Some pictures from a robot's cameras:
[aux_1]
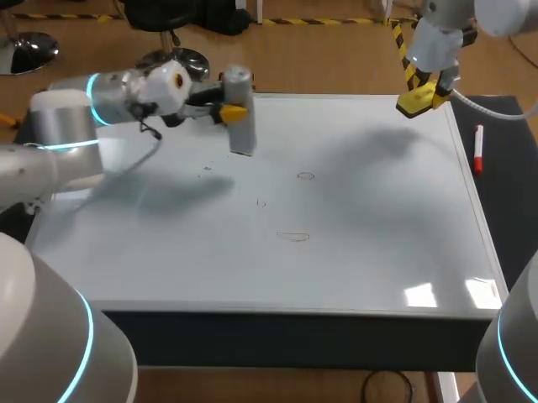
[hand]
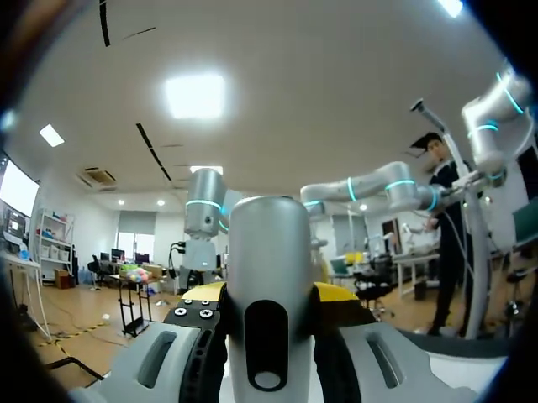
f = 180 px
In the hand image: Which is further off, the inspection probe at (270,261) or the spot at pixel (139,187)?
the spot at pixel (139,187)
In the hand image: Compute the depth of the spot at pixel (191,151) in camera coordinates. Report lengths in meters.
2.51 metres
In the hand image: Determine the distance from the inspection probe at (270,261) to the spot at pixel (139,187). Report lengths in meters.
4.58 metres
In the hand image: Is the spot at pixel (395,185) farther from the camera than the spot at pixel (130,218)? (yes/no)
no
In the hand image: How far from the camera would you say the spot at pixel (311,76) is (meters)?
1.44 metres
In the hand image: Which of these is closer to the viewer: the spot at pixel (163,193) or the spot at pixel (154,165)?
the spot at pixel (154,165)
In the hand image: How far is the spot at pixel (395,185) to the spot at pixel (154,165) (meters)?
3.45 metres
